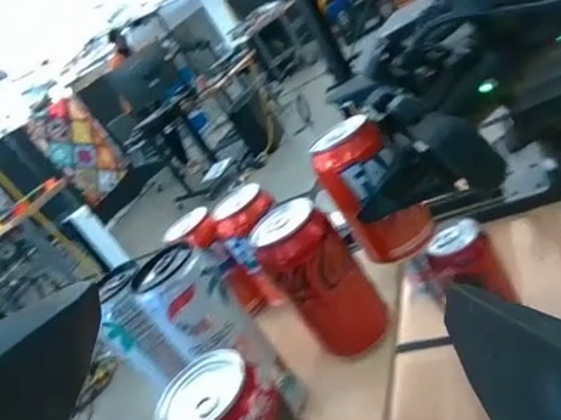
**Estimate the real-world distance between the spot at pixel [551, 406] and the spot at pixel [337, 359]. (Unit: inches) Just the number.**
12.3

**Can you measure the spot at pixel [266, 175] to the spot at pixel [161, 129] (inches)? Just the number.**
46.7

**Could you estimate how far the spot at pixel [161, 129] is from the camera (inches)? Just the number.**
176.0

**Checking: how far is the spot at pixel [55, 394] from my camera right now (inches)? Just the number.**
3.2

**What depth would a depth sensor at the camera report for the spot at pixel [337, 359] (inches)? Just the number.**
15.0

**Depth to the spot at pixel [442, 284], please. (Unit: inches) Just the number.**
19.0

**How far away does the spot at pixel [266, 175] sit from the point where this was shot (inches)? Just the number.**
163.1

